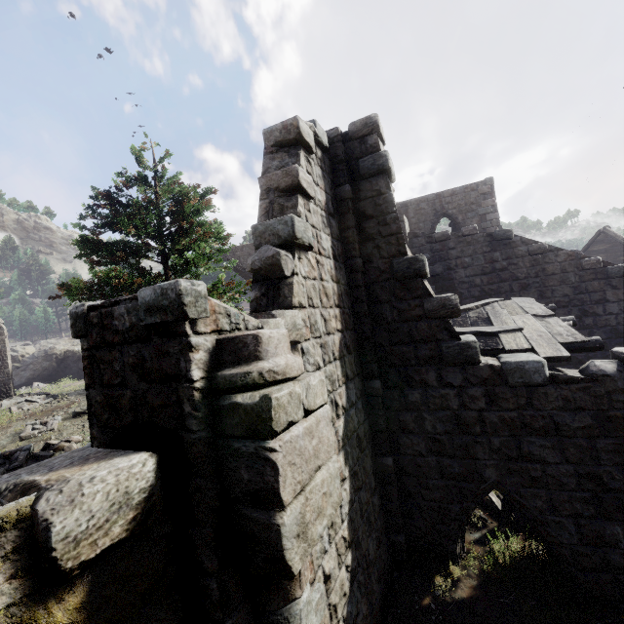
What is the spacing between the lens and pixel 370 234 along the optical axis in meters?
6.99

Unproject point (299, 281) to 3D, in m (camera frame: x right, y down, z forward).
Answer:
(-0.18, -0.46, 4.64)

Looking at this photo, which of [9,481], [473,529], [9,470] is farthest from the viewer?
[9,470]

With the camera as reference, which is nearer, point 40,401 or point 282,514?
point 282,514

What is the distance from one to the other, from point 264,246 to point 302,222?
2.48 ft

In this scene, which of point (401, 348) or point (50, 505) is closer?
point (50, 505)

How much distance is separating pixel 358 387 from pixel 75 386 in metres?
25.2

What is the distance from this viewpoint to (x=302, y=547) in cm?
220

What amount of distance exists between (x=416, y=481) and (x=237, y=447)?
232 inches

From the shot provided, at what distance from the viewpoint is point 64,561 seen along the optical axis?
156 cm

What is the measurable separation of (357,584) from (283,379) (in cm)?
455

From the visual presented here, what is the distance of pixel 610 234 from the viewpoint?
837 inches

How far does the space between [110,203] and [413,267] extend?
1048 centimetres

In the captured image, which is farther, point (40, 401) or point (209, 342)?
point (40, 401)

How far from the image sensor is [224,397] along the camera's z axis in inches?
89.7

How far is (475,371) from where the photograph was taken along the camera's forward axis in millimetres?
6133

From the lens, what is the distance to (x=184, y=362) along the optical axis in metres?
2.22

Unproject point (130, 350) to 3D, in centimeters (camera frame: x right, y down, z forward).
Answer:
(-144, 31, 247)

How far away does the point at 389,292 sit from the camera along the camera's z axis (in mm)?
6832

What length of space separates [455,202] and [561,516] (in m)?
18.0

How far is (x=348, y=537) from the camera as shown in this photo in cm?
484

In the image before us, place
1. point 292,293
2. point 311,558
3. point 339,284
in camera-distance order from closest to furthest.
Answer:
point 311,558, point 292,293, point 339,284

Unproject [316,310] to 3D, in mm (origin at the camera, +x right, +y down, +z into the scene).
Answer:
(71, -24, 5027)
